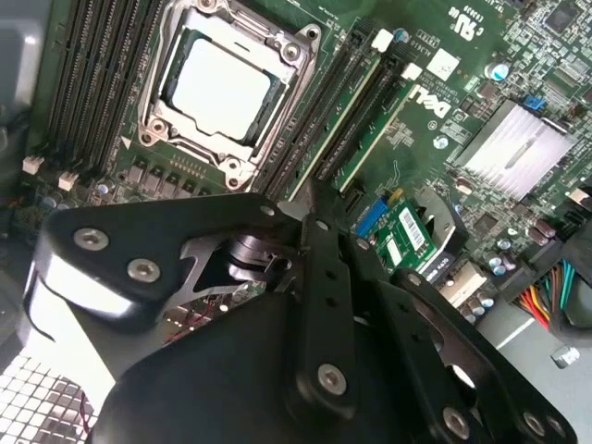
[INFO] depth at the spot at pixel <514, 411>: 8 centimetres
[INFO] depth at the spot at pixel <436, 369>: 8 centimetres
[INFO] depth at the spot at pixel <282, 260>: 12 centimetres
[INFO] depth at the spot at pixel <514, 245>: 24 centimetres
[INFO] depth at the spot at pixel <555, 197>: 23 centimetres
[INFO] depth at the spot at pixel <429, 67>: 19 centimetres
